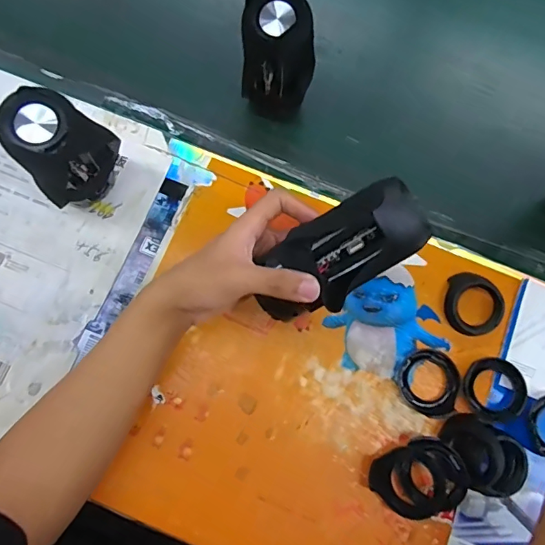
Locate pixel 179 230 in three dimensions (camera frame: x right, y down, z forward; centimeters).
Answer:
(-10.1, -4.6, 50.4)

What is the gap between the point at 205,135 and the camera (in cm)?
52.8

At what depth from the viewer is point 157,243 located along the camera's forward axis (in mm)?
504

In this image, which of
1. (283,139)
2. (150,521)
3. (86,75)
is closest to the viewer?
(150,521)

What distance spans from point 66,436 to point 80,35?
0.559 metres

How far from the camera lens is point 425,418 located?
1.577 ft

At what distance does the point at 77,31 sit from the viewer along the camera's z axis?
662 mm

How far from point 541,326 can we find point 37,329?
52.9cm

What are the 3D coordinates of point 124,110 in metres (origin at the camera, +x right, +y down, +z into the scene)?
(-0.170, -0.186, 0.537)

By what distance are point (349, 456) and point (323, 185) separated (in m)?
0.289

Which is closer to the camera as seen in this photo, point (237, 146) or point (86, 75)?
point (237, 146)

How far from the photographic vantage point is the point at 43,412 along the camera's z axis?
0.395 meters

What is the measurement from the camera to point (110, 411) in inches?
15.68

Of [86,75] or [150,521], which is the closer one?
[150,521]

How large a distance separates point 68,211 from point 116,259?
76 mm

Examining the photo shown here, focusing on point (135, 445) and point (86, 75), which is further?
point (86, 75)

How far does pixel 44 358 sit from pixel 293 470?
274 mm

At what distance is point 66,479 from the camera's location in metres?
0.384

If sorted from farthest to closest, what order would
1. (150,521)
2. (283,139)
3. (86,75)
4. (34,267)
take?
(86,75), (283,139), (34,267), (150,521)

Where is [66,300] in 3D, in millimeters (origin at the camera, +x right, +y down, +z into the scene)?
(-213, 29, 485)

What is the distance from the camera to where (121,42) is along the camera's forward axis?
0.702 metres

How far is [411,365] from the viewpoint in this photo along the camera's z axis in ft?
1.564

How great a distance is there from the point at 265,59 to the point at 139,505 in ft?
1.441
